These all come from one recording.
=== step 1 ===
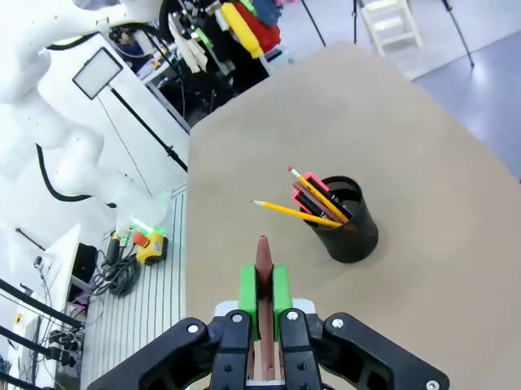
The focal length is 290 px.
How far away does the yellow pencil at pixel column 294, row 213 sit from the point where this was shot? 36.2 centimeters
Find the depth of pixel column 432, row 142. 44.8 centimeters
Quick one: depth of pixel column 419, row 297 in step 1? 32.5 centimeters
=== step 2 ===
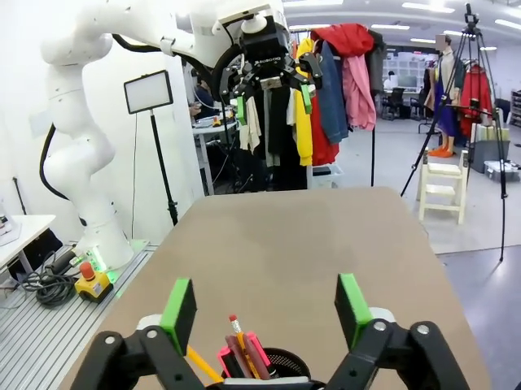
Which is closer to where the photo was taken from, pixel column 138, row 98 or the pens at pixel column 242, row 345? the pens at pixel column 242, row 345
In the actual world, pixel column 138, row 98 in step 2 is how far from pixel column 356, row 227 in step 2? 85.1 centimeters
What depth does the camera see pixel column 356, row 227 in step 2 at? 64.2 centimeters
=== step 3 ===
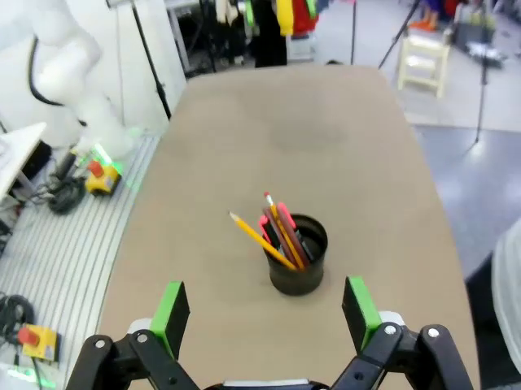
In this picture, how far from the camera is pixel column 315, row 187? 54.3 centimeters
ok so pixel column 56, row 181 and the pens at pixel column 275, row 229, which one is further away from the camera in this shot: pixel column 56, row 181
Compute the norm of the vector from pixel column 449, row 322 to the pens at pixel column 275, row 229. 29.9 centimeters
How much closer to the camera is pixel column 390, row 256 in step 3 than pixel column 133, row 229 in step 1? 48.7 centimeters
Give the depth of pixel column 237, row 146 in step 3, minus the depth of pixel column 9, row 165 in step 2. -144.8 centimeters
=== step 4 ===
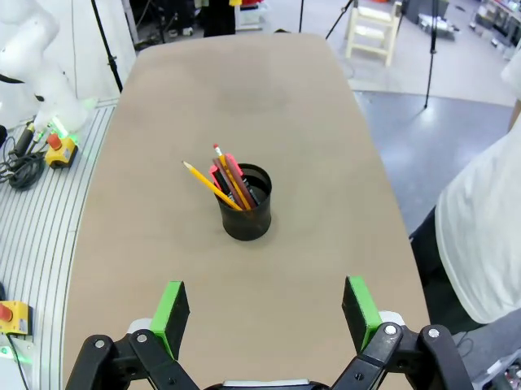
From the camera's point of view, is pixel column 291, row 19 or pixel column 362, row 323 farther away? pixel column 291, row 19
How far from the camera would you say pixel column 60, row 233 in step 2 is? 233.5 centimeters
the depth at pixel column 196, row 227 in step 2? 73.5 centimeters
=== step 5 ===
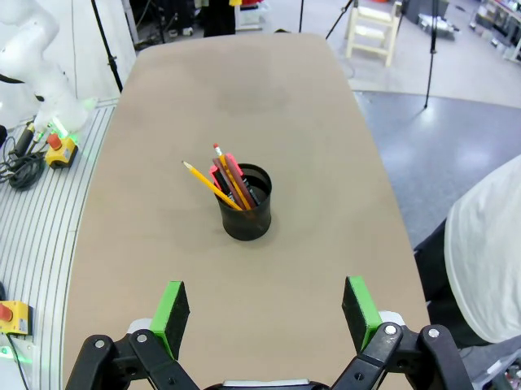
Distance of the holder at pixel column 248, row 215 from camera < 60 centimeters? yes
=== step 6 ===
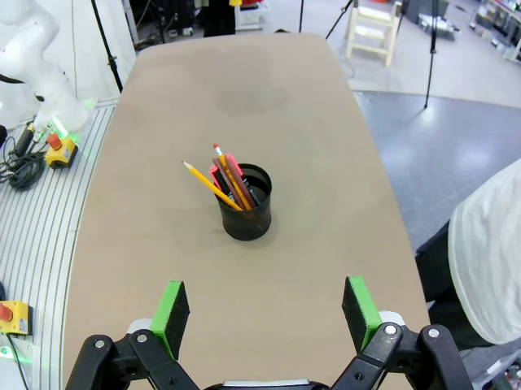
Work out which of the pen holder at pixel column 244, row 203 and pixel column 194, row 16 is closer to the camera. the pen holder at pixel column 244, row 203
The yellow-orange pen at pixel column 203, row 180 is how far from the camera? 38.7 centimeters
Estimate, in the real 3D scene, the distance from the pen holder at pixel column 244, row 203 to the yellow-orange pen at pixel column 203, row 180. 8.0 centimeters
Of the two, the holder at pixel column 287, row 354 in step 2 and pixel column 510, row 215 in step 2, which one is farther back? pixel column 510, row 215 in step 2
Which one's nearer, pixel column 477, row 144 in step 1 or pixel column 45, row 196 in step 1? pixel column 477, row 144 in step 1
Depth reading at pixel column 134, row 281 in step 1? 86.3 centimeters
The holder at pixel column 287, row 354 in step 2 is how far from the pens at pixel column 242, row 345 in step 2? 4.5 centimeters
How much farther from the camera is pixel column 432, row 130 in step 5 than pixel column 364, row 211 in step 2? 129.2 centimeters
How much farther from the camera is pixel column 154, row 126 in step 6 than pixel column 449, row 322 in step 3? 27.7 centimeters
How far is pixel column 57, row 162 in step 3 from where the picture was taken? 93.1 centimeters
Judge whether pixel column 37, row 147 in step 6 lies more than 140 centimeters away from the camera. no
